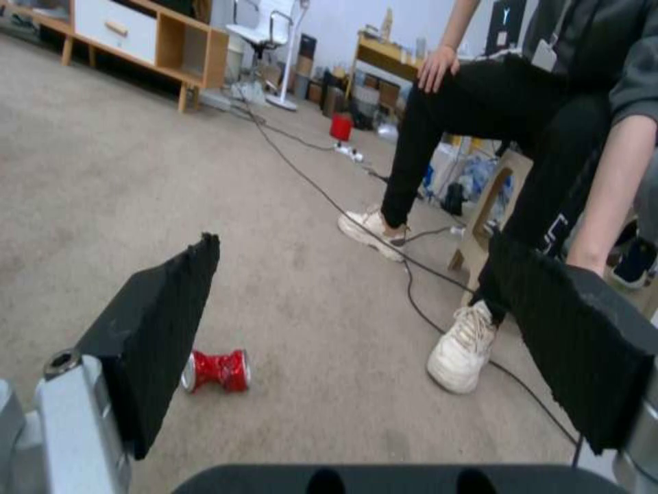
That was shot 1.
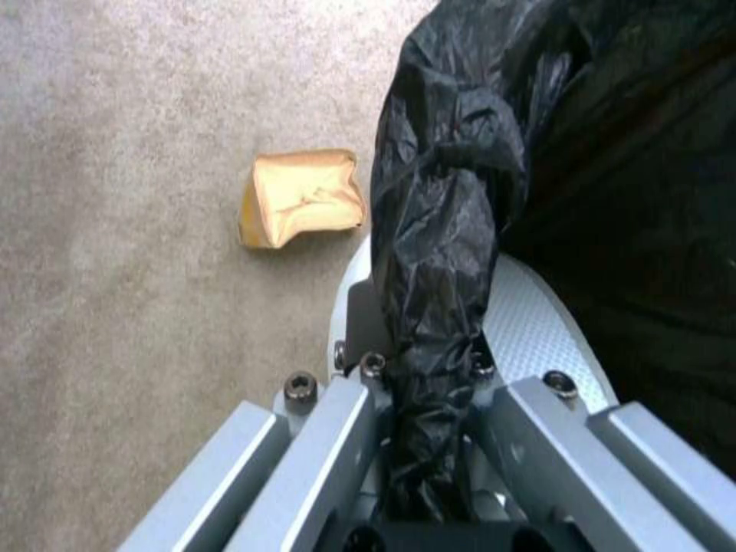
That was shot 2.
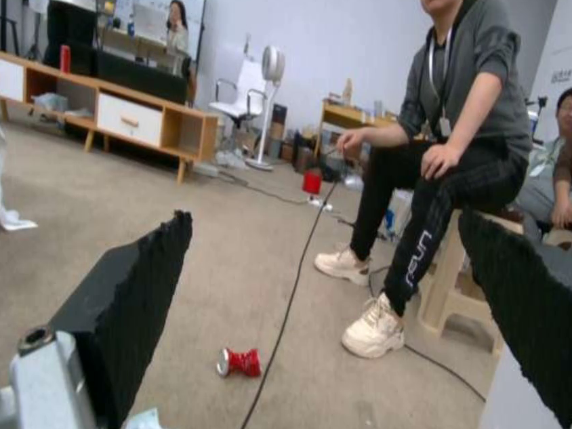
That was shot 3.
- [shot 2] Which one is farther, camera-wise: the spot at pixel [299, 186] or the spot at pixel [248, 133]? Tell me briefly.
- It's the spot at pixel [248, 133].
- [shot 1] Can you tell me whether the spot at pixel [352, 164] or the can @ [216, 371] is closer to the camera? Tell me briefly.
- The can @ [216, 371] is closer.
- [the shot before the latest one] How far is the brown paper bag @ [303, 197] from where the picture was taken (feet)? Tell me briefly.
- It's 1.5 ft away.
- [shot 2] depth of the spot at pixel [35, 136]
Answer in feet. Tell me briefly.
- Its depth is about 1.5 ft.
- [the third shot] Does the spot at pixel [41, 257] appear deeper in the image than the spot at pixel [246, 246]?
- nope
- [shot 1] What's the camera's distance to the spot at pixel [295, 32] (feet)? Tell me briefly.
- Maybe 11.0 ft.
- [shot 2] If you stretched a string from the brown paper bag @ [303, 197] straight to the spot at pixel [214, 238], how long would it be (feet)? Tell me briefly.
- It's about 0.4 ft.
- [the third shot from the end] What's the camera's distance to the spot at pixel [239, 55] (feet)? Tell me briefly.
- Depth: 10.6 ft.
